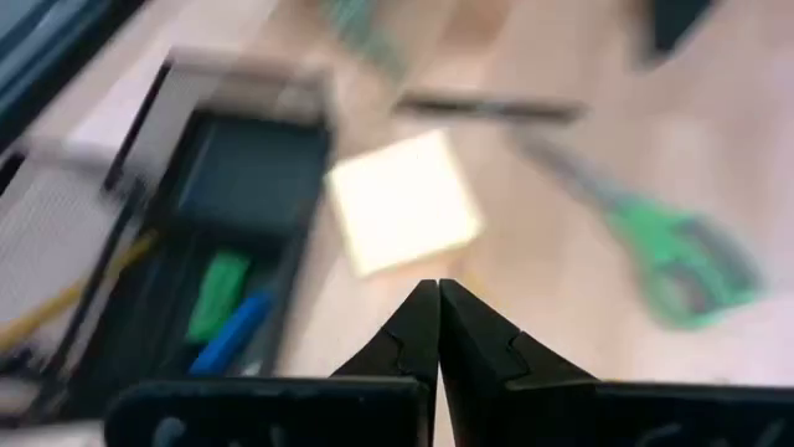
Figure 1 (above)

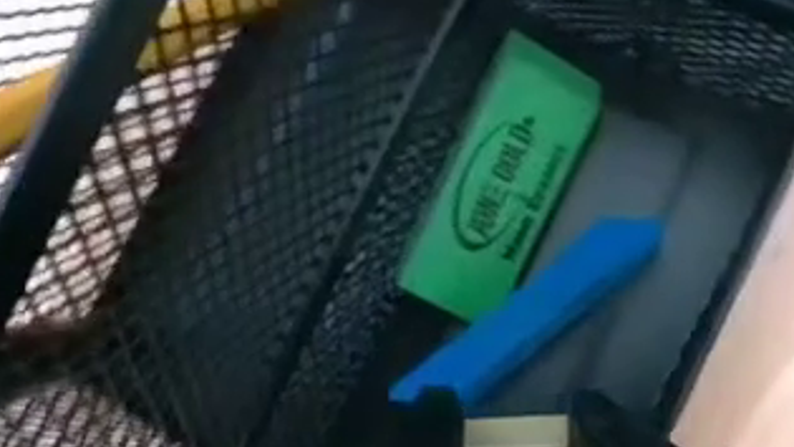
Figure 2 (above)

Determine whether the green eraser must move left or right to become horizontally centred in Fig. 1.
right
